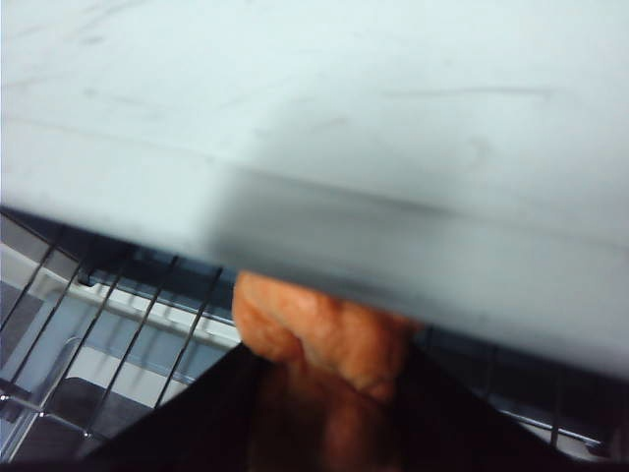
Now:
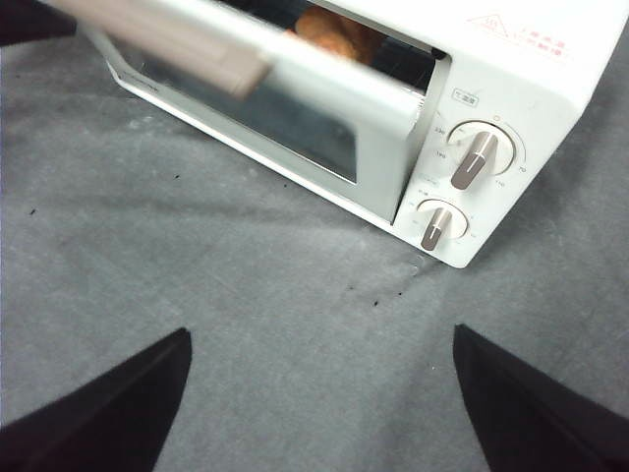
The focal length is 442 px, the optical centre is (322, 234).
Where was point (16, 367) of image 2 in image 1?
out of view
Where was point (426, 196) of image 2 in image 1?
out of view
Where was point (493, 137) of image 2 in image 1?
out of view
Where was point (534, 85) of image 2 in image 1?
out of view
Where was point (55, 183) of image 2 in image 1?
out of view
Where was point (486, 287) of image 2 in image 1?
out of view
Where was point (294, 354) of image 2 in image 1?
out of view
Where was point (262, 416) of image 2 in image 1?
out of view
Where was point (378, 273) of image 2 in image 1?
out of view
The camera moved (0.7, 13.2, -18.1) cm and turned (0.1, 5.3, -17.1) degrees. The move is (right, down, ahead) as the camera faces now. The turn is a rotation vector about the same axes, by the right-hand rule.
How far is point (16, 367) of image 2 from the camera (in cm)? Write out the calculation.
Match in image 1: out of view, so can't triangulate
Depth by eye: about 32.2 cm
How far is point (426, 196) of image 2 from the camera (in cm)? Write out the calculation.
Match in image 1: out of view, so can't triangulate
Depth by eye: about 30.3 cm
